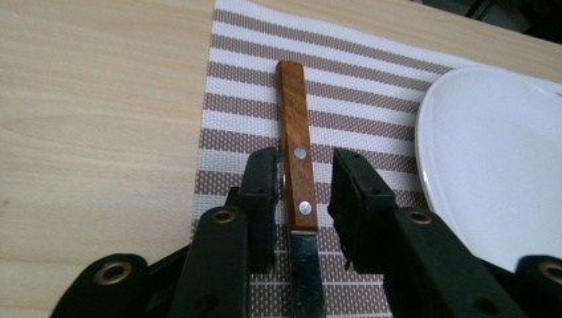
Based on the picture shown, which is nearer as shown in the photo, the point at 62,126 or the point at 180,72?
the point at 62,126

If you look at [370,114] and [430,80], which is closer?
[370,114]

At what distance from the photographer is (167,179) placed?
4.91 inches

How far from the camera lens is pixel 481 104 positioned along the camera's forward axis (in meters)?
0.203

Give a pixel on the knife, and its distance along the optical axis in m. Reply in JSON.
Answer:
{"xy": [296, 179], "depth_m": 0.119}

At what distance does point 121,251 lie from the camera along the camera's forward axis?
10.8cm

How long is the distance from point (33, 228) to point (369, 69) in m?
0.198

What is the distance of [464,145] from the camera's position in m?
0.181

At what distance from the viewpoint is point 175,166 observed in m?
0.129

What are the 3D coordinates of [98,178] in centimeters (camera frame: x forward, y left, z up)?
(11.7, 7.5, -0.8)

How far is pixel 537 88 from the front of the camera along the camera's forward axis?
21.5cm

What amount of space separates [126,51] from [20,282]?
11.2 cm

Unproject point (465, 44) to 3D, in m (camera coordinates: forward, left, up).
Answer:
(0.257, -0.166, 0.103)

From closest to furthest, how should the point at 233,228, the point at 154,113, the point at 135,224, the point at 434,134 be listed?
the point at 233,228 → the point at 135,224 → the point at 154,113 → the point at 434,134

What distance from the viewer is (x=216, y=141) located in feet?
0.459

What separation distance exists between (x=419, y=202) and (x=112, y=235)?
0.486 feet

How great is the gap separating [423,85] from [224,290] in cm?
21.0

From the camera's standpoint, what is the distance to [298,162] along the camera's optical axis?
126mm

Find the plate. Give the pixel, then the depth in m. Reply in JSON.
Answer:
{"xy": [489, 153], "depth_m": 0.186}

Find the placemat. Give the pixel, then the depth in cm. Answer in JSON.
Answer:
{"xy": [345, 100], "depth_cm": 17.8}
